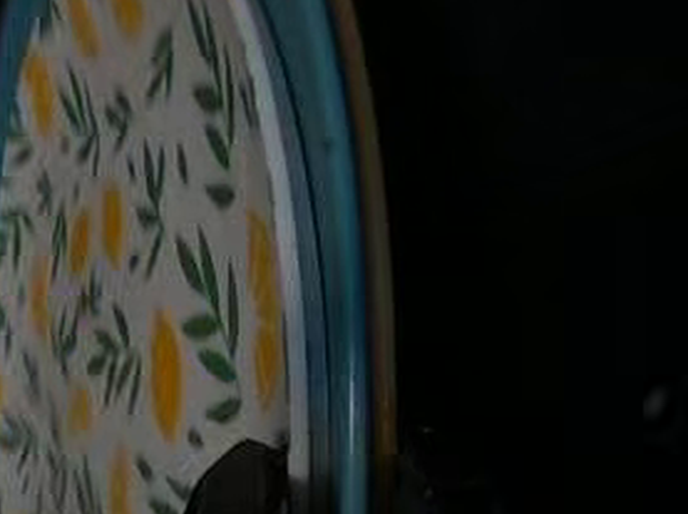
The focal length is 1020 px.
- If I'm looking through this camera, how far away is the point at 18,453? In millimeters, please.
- Close to 235 mm.
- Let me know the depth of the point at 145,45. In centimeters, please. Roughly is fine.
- 18 cm or so.
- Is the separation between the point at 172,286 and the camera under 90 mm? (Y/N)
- N
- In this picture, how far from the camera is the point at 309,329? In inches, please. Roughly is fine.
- Its depth is about 4 in.
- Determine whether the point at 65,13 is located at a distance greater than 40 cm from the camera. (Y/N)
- N
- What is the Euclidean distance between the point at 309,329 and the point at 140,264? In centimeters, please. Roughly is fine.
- Estimated: 9 cm.
